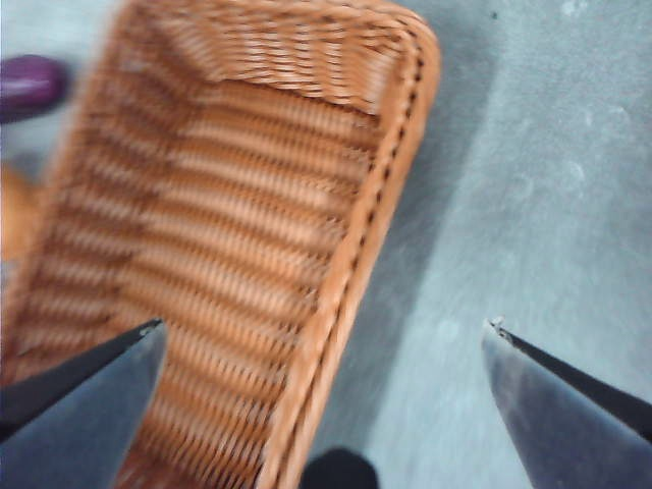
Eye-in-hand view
in-hand camera vertical offset from the gripper axis to the basket located at (x=234, y=158) - 17 millimeters up
finger alignment to the purple eggplant located at (x=33, y=80) - 207 millimeters left, 62 millimeters up
remaining stroke from the fingertips to the purple eggplant located at (x=33, y=80) - 222 millimeters
the basket located at (x=234, y=158) distance to camera - 292 millimeters
